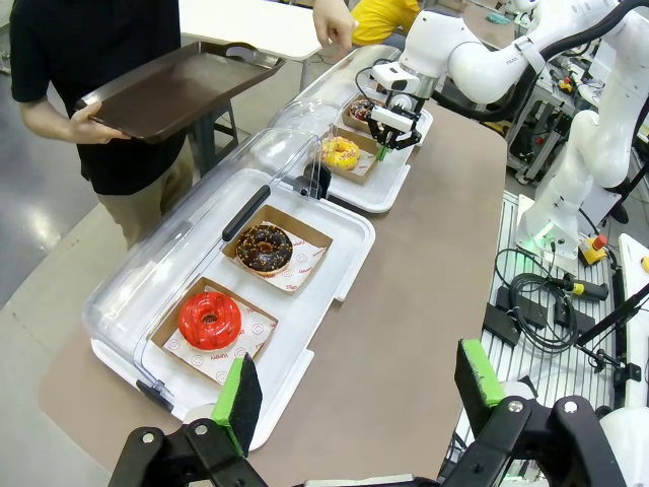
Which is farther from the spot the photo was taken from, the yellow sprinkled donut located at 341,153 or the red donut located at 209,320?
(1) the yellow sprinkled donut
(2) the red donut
(1)
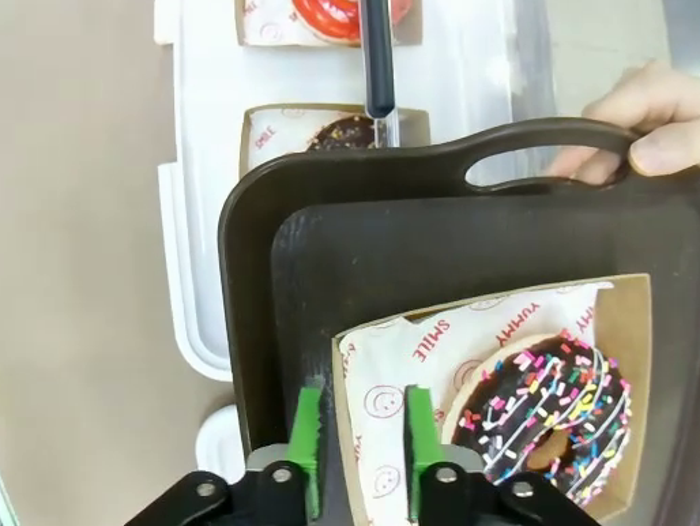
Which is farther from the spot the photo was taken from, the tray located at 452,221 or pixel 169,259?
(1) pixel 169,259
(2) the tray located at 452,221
(1)
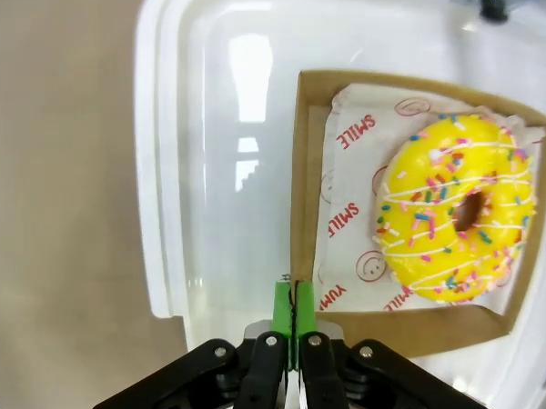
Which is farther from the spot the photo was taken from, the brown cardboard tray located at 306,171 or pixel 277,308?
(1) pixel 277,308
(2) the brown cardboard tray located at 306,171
(2)
